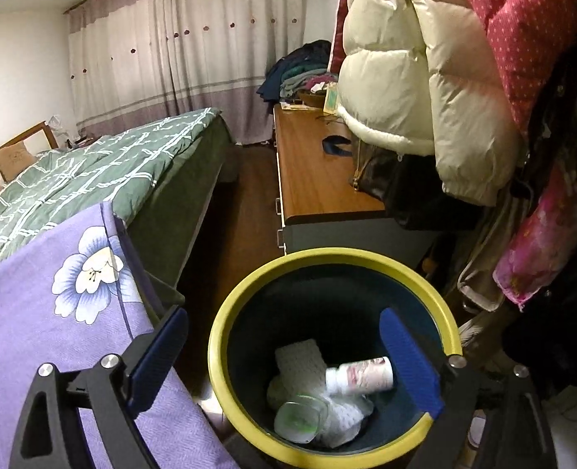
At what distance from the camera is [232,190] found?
2003 mm

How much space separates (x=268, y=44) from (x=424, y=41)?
105.98 inches

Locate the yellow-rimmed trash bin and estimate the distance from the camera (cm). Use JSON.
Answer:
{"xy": [243, 299], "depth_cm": 25.0}

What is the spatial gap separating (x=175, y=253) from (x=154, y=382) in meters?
0.924

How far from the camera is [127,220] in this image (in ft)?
2.097

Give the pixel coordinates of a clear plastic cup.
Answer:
(298, 418)

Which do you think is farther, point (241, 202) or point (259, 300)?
point (241, 202)

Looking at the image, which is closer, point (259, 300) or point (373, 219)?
point (259, 300)

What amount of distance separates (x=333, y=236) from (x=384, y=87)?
1.279ft

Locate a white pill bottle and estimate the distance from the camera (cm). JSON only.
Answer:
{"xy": [360, 377], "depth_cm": 25.9}

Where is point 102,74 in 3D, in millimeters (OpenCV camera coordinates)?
(-2202, -1935, 1990)

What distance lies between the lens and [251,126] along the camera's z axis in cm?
263.1

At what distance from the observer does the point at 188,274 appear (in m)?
1.282

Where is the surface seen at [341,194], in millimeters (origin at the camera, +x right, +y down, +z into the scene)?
(137, -102, 645)

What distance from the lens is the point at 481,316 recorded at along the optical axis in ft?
0.966

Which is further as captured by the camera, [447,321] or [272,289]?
[272,289]

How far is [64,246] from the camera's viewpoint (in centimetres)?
23.0

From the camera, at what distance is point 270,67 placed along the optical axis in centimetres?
232.4

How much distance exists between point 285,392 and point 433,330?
204mm

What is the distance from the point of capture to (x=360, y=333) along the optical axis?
0.326 metres

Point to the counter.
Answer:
[58,321]
